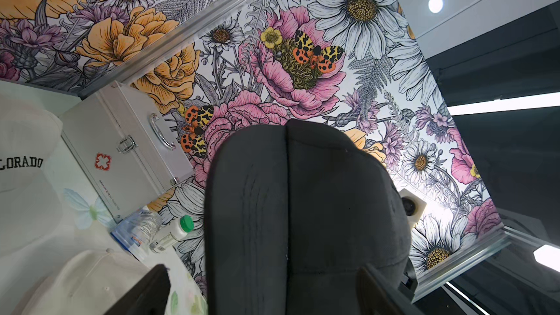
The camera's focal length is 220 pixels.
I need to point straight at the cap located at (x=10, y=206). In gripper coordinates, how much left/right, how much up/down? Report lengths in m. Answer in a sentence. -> Shift 0.365 m left and 0.117 m down.
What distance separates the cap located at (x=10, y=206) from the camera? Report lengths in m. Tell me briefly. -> Around 0.313 m.
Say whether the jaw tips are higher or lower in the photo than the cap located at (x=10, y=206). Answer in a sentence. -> The jaw tips are lower in the photo.
